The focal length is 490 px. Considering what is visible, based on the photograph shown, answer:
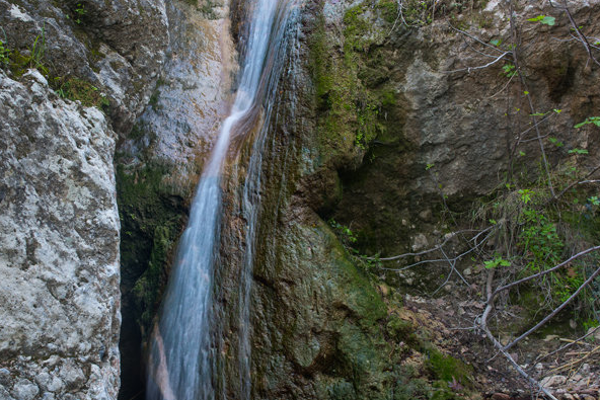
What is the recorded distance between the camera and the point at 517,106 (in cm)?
657

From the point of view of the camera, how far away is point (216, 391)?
5.02m

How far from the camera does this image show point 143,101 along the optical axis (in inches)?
158

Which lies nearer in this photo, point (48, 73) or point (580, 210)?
point (48, 73)

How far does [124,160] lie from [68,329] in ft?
15.5

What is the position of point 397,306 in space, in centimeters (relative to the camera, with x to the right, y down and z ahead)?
(117, 129, 593)

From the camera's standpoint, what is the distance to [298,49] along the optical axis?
6566 millimetres

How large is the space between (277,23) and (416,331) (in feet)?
16.2

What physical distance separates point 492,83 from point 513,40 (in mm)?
646

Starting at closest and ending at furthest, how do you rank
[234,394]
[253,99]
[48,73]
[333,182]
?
[48,73] → [234,394] → [333,182] → [253,99]

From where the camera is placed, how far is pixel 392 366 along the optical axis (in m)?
5.28

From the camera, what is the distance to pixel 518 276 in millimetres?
6230

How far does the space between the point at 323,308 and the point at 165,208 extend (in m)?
2.55

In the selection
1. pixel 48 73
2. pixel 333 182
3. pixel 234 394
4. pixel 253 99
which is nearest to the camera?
pixel 48 73

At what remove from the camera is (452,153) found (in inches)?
266

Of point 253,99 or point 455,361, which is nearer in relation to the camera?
point 455,361

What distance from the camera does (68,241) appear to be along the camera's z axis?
91.1 inches

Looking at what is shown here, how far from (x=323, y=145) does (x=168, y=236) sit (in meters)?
2.28

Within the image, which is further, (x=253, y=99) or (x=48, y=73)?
(x=253, y=99)

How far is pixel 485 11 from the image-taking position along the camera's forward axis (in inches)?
255

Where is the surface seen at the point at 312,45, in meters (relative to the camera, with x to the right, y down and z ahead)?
(0.15, -2.04, 6.56)

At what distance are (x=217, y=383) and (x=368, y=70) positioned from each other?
4387 millimetres

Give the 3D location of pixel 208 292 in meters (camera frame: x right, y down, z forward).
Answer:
(-1.05, 1.06, 5.47)
